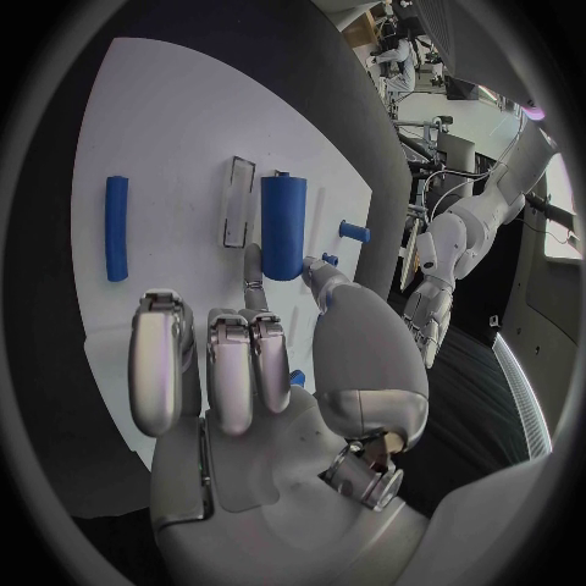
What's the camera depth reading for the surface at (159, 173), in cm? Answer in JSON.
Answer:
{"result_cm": 7.9}
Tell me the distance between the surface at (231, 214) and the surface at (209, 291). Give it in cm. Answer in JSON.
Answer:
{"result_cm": 5.5}
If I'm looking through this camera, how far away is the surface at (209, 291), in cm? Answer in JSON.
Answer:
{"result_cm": 13.0}
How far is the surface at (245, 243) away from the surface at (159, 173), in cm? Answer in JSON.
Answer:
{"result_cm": 8.0}
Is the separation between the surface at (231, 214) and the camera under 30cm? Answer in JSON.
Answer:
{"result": true}
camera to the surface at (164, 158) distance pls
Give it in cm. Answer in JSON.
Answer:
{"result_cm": 7.7}
